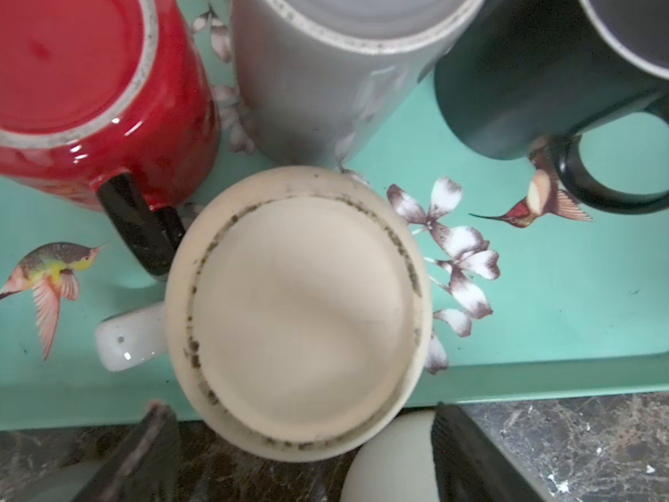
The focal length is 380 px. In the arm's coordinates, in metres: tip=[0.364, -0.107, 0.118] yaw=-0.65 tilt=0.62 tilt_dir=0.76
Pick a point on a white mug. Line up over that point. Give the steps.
White mug: at (289, 323)
Spot straight below the gripper: (298, 417)
Offset right in the image: about -0.002 m
Offset up in the image: about 0.024 m
Image right, in the arm's axes = (cos(yaw), sin(yaw)) = (cos(-0.65), sin(-0.65)) = (0.796, -0.605)
Image up, in the arm's axes = (-sin(yaw), cos(yaw)) = (0.605, 0.796)
Move = offset right * image right + offset up * image up = -0.002 * (0.796, -0.605) + 0.024 * (0.605, 0.796) = (0.013, 0.020) m
New position = tip + move = (0.364, -0.107) + (0.013, 0.020) = (0.377, -0.087) m
Length of the move = sqrt(0.013^2 + 0.020^2) = 0.024 m
Lined up before moving (within 0.02 m)? 0.024 >= 0.02, so no
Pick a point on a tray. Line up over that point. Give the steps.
Tray: at (618, 297)
Spot straight below the gripper: (298, 417)
Offset right in the image: about 0.198 m
Offset up in the image: about 0.021 m
Image right, in the arm's axes = (cos(yaw), sin(yaw)) = (cos(-0.65), sin(-0.65)) = (0.796, -0.605)
Image up, in the arm's axes = (-sin(yaw), cos(yaw)) = (0.605, 0.796)
Move = offset right * image right + offset up * image up = 0.198 * (0.796, -0.605) + 0.021 * (0.605, 0.796) = (0.170, -0.103) m
New position = tip + move = (0.364, -0.107) + (0.170, -0.103) = (0.534, -0.210) m
Length of the move = sqrt(0.170^2 + (-0.103)^2) = 0.199 m
Lined up before moving (within 0.02 m)? 0.199 >= 0.02, so no
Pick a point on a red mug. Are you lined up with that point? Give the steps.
Red mug: at (55, 72)
Spot straight below the gripper: (298, 417)
Offset right in the image: about -0.072 m
Offset up in the image: about 0.093 m
Image right, in the arm's axes = (cos(yaw), sin(yaw)) = (cos(-0.65), sin(-0.65)) = (0.796, -0.605)
Image up, in the arm's axes = (-sin(yaw), cos(yaw)) = (0.605, 0.796)
Move = offset right * image right + offset up * image up = -0.072 * (0.796, -0.605) + 0.093 * (0.605, 0.796) = (-0.001, 0.118) m
New position = tip + move = (0.364, -0.107) + (-0.001, 0.118) = (0.363, 0.011) m
Length of the move = sqrt((-0.001)^2 + 0.118^2) = 0.118 m
Lined up (within 0.02 m)? 0.118 >= 0.02, so no
